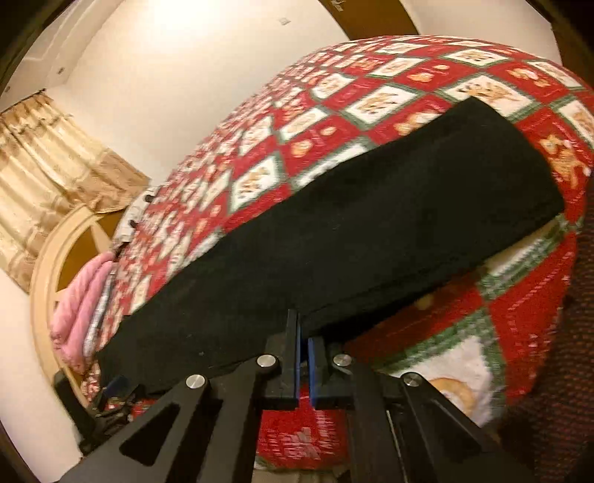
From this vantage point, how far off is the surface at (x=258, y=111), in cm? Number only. 57.2
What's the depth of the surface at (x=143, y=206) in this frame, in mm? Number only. 1244
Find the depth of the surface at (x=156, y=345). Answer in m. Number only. 0.232
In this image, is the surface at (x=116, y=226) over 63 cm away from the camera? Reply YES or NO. YES
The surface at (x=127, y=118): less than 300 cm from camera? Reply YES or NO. YES
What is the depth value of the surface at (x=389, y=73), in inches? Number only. 9.9
